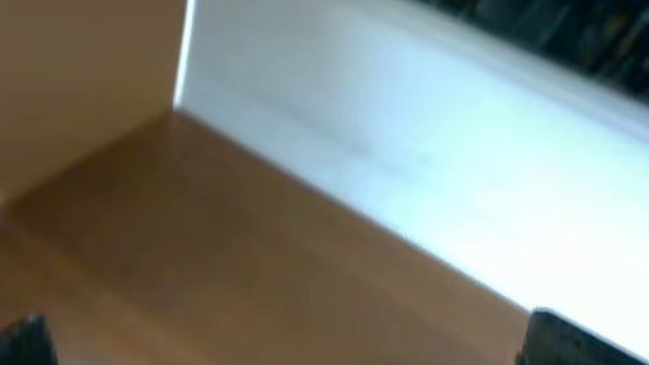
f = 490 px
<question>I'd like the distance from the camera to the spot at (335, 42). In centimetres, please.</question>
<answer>Looks like 80.6 cm.</answer>
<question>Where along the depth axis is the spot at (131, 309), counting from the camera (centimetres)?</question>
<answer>It's roughly 64.0 cm from the lens.</answer>
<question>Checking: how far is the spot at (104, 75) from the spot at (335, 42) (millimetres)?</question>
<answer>I get 383 mm.</answer>
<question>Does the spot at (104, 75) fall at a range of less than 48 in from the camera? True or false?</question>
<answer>true</answer>
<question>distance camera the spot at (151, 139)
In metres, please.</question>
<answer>I'd estimate 0.885 m.</answer>
